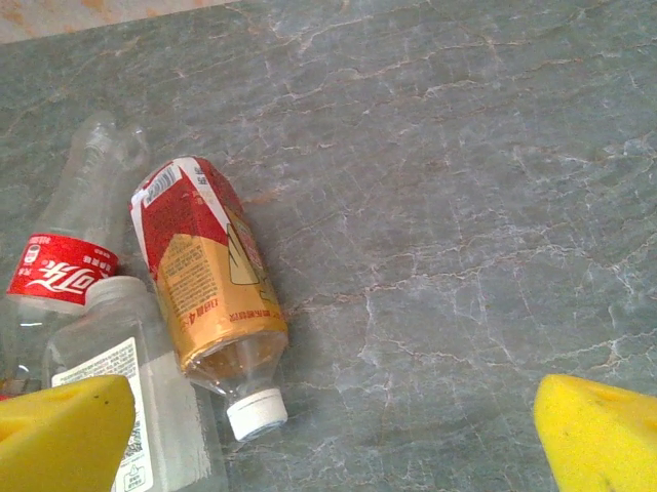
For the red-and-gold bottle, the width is 6.4cm.
